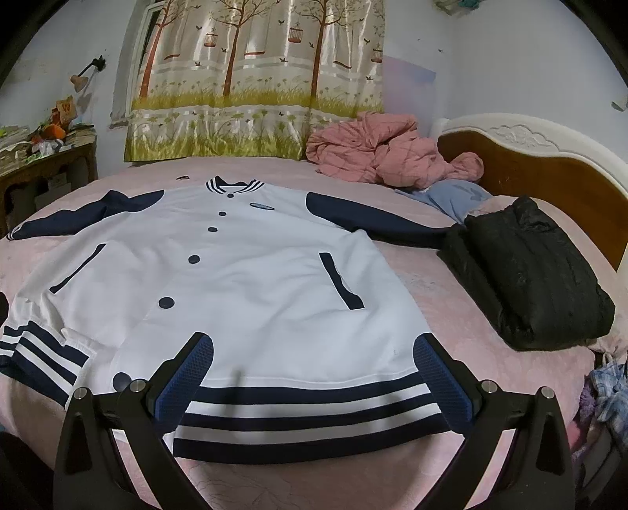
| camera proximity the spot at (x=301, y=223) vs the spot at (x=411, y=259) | spot at (x=411, y=259) |
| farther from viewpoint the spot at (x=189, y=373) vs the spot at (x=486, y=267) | spot at (x=486, y=267) |
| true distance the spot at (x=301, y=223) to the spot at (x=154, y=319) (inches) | 14.2 |
